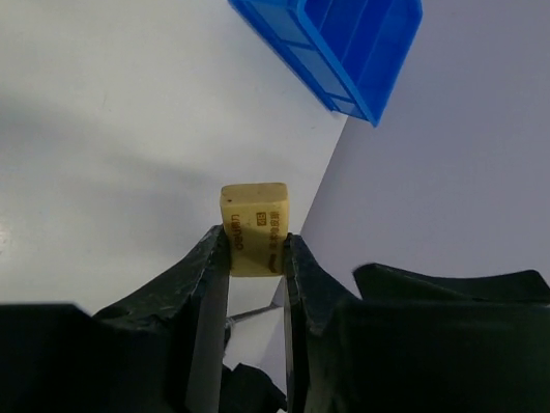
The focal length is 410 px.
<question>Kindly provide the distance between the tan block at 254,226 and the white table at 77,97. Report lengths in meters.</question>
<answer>0.228 m</answer>
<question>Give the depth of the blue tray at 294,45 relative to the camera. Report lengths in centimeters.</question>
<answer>43.1 cm</answer>
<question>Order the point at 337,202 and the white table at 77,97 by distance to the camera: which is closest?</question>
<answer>the white table at 77,97</answer>
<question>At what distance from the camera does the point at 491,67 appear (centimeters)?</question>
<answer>70.5 cm</answer>
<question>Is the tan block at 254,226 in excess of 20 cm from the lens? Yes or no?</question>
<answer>no</answer>
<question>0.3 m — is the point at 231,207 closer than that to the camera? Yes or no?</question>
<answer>yes</answer>
